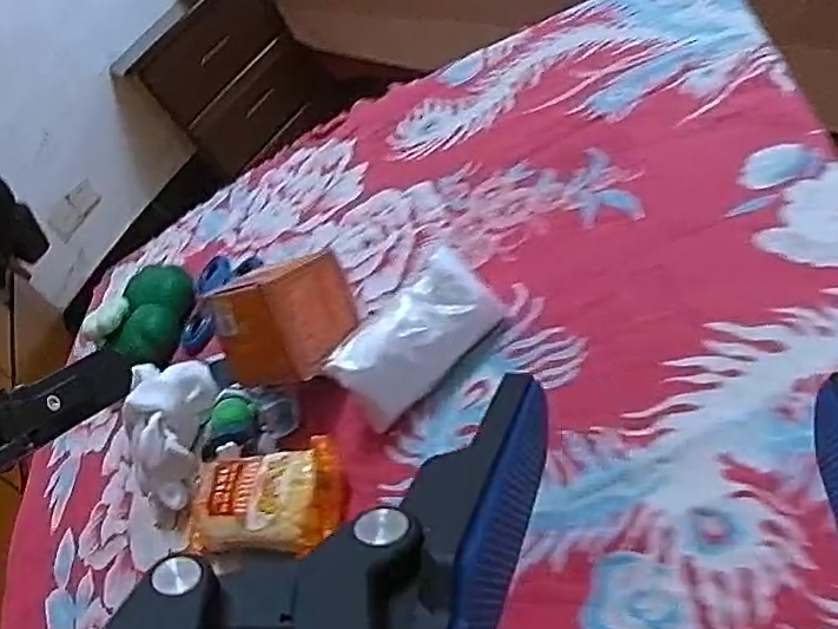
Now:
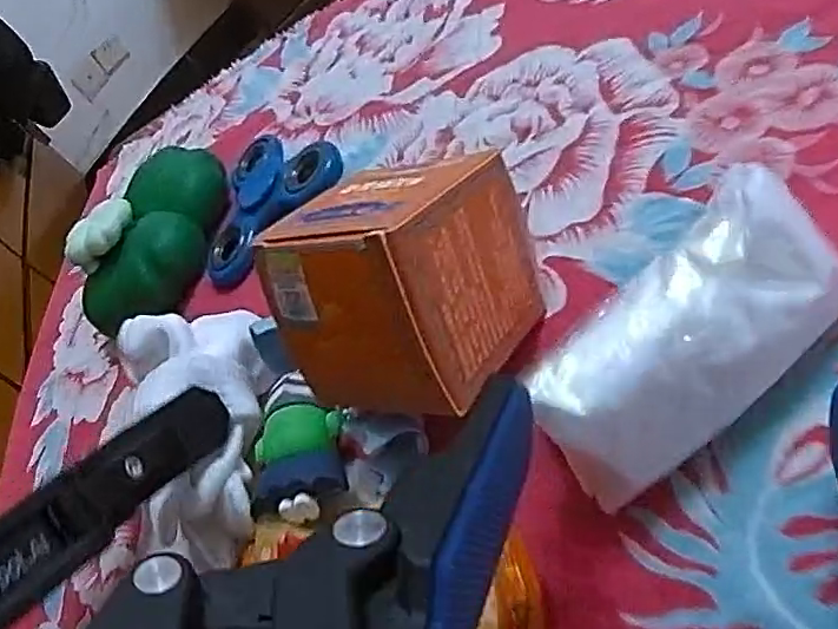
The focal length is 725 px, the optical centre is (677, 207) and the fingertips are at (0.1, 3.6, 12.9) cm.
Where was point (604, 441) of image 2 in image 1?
[366, 387]
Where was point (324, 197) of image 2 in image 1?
[245, 276]
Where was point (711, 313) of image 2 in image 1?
[415, 319]
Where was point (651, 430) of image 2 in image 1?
[390, 382]
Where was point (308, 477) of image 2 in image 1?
[234, 433]
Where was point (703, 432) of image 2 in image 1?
[422, 385]
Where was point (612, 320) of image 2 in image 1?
[371, 325]
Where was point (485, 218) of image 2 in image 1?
[323, 281]
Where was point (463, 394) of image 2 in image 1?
[307, 370]
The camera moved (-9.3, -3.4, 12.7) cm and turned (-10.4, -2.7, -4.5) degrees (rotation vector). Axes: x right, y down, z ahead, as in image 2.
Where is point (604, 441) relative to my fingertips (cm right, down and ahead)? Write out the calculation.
Match in image 1: (366, 387)
Lens distortion: significant, but it mostly cancels in the depth
Corrected for the turn = (366, 387) rotated by (10.4, 2.7, 4.5) degrees = (405, 228)
Shift in y = 228 - 441 = -213 px
Pixels from centre = 228 - 207 = 21 px
Depth = (focal length · move down - pixels from centre · move ahead) / shift = (725 · (-3.4) - 21 · 12.7) / (-213) = (-2465 - 266.7) / (-213) = -2731.7 / (-213) = 12.8 cm
Right of the camera ≈ -1.3 cm
Down from the camera ≈ 4.3 cm
Offset = (right, down, depth) - fingertips = (-1.3, 4.3, 12.8) - (0.1, 3.6, 12.9) = (-1.4, 0.7, -0.1) cm
Between the fingers? yes
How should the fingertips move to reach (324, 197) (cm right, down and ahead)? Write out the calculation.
Match in image 1: (245, 276)
Lens distortion: significant, but it mostly cancels in the depth
Corrected for the turn = (245, 276) rotated by (10.4, 2.7, 4.5) degrees = (290, 112)
Shift in y = 112 - 197 = -85 px
Pixels from centre = 112 - 207 = -95 px
Depth = (focal length · move down - pixels from centre · move ahead) / shift = (725 · (-3.4) - (-95) · 12.7) / (-85) = (-2465 - (-1206.5)) / (-85) = -1258.5 / (-85) = 14.8 cm
Right of the camera ≈ -7.9 cm
Down from the camera ≈ -0.2 cm
Offset = (right, down, depth) - fingertips = (-7.9, -0.2, 14.8) - (0.1, 3.6, 12.9) = (-8.0, -3.8, 1.9) cm
Between the fingers? no
